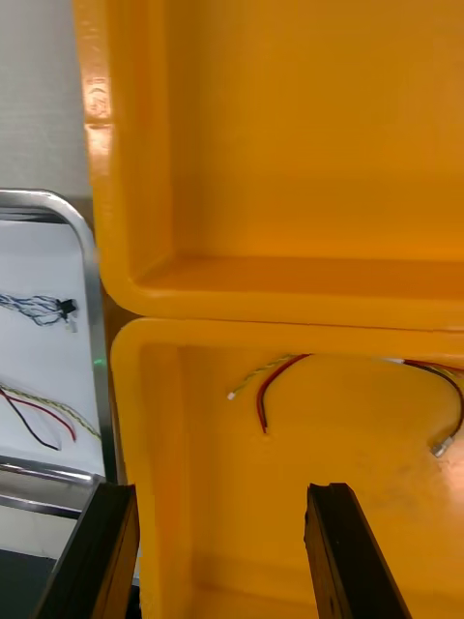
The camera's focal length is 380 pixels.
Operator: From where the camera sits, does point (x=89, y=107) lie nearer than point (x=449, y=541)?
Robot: Yes
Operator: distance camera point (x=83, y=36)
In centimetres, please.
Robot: 16.2 cm
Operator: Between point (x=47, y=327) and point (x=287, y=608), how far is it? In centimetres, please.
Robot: 31.5 cm
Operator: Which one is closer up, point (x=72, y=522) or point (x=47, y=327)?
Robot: Point (x=47, y=327)
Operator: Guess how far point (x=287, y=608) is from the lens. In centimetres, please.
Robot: 33.0 cm
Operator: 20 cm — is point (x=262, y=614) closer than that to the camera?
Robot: No
